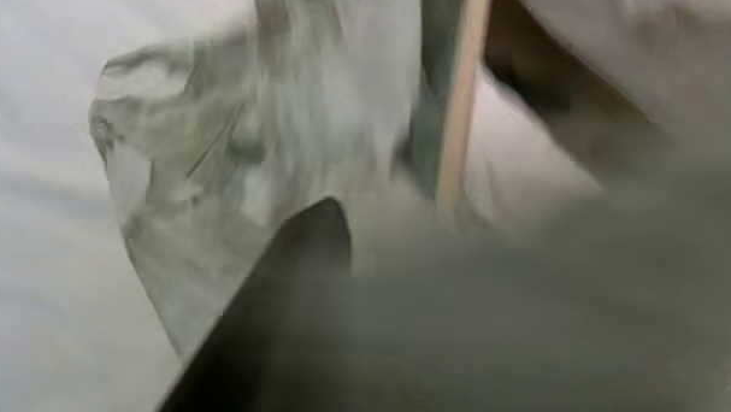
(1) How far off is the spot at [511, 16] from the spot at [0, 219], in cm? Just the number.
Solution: 87.4
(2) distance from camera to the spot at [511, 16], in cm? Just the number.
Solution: 119.1
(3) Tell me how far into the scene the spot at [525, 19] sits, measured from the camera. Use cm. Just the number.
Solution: 117.9
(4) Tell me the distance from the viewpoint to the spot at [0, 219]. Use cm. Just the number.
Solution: 49.2
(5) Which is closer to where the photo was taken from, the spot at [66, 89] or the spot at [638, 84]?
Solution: spot at [66, 89]
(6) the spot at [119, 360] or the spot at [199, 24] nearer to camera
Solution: spot at [119, 360]
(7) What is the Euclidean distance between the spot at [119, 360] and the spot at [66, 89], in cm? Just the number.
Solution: 19.7
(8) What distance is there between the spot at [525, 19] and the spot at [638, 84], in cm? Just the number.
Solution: 20.5
